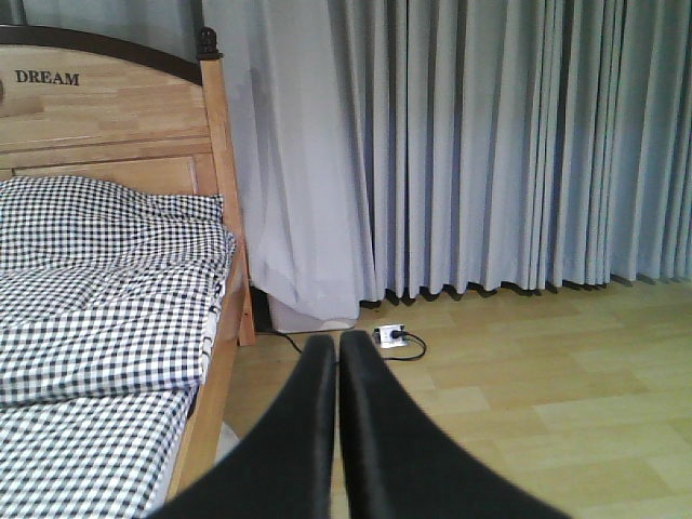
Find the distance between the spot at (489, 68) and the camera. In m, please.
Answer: 2.05m
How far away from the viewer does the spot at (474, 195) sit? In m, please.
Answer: 2.19m
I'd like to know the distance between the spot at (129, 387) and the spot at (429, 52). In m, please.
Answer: 1.59m
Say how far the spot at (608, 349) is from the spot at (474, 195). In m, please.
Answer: 0.75m
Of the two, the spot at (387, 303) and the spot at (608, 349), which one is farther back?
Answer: The spot at (387, 303)
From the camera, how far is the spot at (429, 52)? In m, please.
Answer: 2.01m
